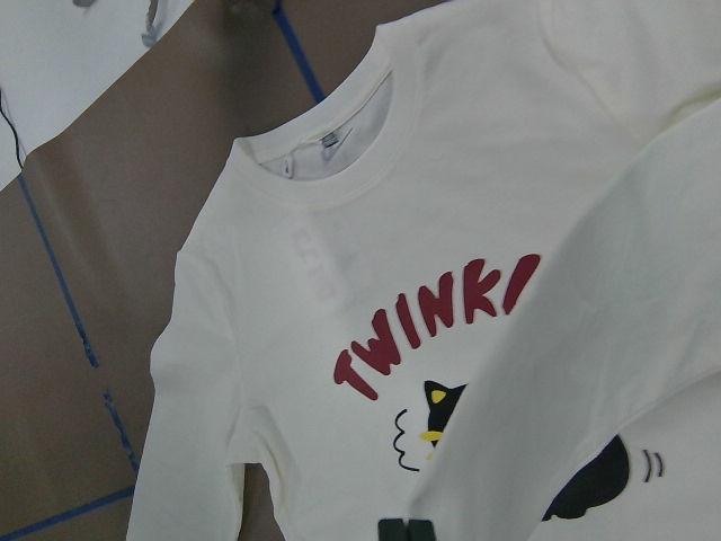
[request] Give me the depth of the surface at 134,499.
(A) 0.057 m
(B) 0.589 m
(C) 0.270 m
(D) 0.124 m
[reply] (B) 0.589 m
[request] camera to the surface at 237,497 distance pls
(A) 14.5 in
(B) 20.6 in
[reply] (B) 20.6 in
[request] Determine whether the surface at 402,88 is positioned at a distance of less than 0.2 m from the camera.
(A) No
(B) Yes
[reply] (A) No
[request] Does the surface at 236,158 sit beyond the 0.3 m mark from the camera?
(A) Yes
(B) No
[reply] (A) Yes
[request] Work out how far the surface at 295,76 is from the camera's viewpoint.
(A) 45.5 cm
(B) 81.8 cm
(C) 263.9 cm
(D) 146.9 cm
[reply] (A) 45.5 cm
